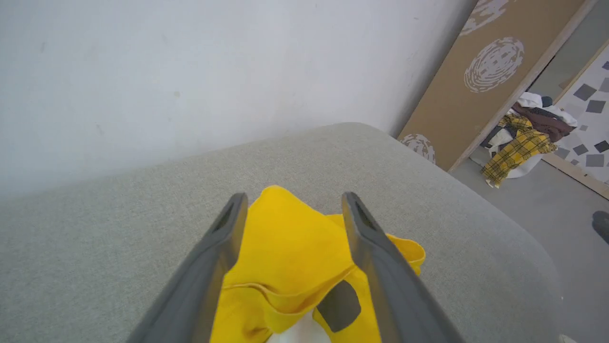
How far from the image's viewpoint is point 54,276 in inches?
7.16

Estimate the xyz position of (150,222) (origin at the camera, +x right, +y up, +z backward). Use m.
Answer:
(-0.158, -0.058, -0.241)

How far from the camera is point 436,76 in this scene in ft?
2.711

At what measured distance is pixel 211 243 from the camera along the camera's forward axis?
0.074 meters

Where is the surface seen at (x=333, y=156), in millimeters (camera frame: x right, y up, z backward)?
(56, 18, -423)

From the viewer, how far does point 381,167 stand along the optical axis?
0.435 meters

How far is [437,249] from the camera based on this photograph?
0.310m

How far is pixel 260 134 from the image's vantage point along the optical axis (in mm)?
549

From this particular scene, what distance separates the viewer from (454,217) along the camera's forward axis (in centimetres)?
37.8

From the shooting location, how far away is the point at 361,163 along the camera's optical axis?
43.0 centimetres

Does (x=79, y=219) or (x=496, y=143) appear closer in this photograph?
(x=79, y=219)

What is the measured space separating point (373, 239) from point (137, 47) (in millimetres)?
402

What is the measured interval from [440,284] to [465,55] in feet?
2.552

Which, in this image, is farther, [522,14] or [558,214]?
[558,214]

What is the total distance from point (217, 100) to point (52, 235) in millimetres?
306

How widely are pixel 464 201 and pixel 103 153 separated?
645 mm

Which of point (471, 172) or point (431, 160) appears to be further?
point (471, 172)

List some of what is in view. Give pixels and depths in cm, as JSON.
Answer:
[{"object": "brown board", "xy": [490, 76], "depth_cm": 71.3}]
